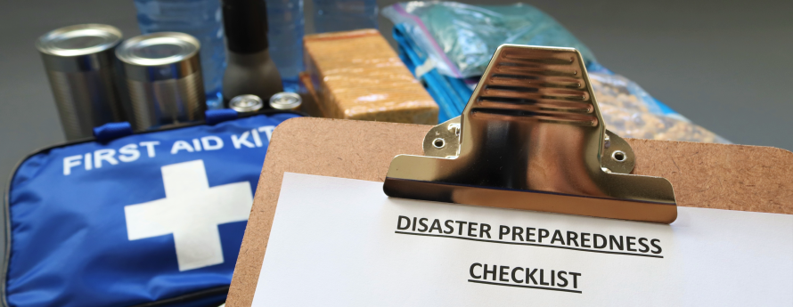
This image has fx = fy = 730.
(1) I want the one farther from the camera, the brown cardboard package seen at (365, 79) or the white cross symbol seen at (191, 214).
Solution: The brown cardboard package.
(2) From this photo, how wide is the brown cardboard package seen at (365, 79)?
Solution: 2.9 inches.
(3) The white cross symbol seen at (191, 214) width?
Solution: 3.3 inches.
